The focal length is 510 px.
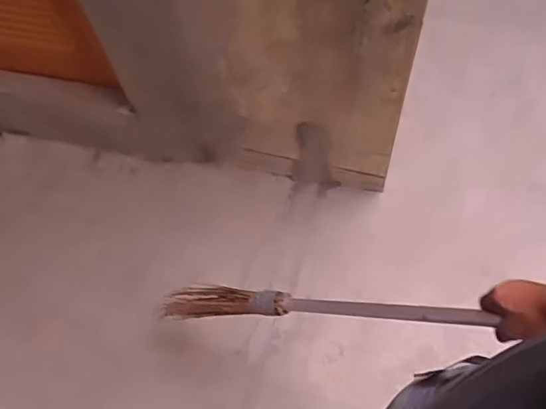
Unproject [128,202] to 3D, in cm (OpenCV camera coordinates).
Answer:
(-49.1, -0.6, 174.5)

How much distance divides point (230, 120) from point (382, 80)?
486 millimetres

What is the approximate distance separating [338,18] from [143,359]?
1.039 m

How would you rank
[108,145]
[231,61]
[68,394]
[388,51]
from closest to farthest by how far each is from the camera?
[388,51]
[231,61]
[68,394]
[108,145]

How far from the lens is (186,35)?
4.062 ft

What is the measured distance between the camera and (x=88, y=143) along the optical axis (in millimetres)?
1715

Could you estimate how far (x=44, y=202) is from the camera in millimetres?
1715

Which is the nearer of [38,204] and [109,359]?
[109,359]

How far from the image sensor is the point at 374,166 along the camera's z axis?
1.499m

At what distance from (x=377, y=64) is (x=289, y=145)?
17.26 inches

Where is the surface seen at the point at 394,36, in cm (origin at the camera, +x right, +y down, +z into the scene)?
(25.2, -35.0, 106.6)

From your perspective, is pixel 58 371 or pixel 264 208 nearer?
pixel 58 371

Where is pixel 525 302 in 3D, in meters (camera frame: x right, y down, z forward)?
(0.316, 0.123, 0.644)

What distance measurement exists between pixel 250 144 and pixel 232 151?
0.077 meters

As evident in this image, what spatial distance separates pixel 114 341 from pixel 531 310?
115.4 centimetres

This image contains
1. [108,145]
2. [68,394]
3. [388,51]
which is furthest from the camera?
[108,145]

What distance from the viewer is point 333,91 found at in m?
1.267

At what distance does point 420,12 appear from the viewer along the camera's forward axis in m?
1.000

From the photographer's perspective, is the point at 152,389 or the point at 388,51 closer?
the point at 388,51

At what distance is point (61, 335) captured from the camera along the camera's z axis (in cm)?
145.0

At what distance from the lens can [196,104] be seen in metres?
1.462

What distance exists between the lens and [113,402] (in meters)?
1.423

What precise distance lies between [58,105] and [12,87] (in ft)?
0.471
